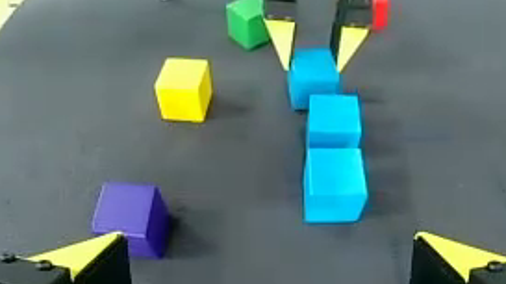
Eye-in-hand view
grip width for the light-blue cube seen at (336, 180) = 31 mm
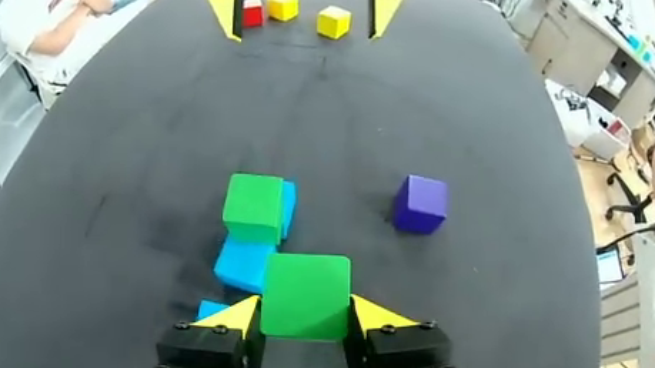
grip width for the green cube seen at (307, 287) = 31 mm
